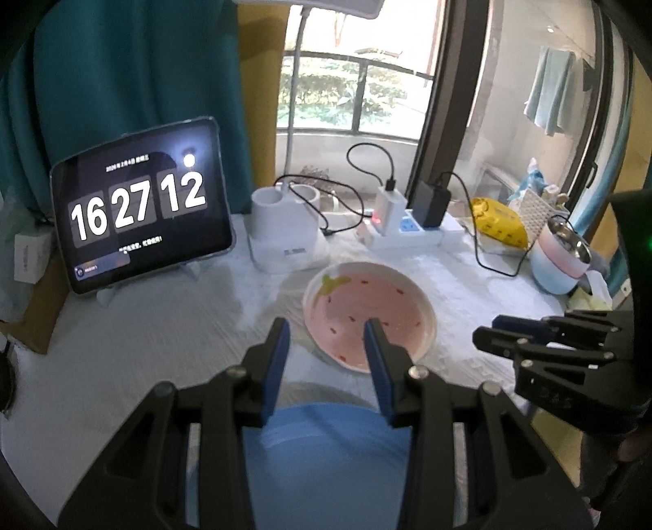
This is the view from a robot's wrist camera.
3D dist the spot at (170, 231) to the spot at (217, 274): 8 centimeters
lens-to-spot at (335, 473) distance: 14 centimeters
the spot at (415, 297) depth: 24 centimeters
camera depth of the spot at (217, 274): 29 centimeters
the spot at (448, 299) → the spot at (335, 473) length: 25 centimeters
measured depth of the spot at (318, 297): 23 centimeters
range to the spot at (230, 349): 22 centimeters
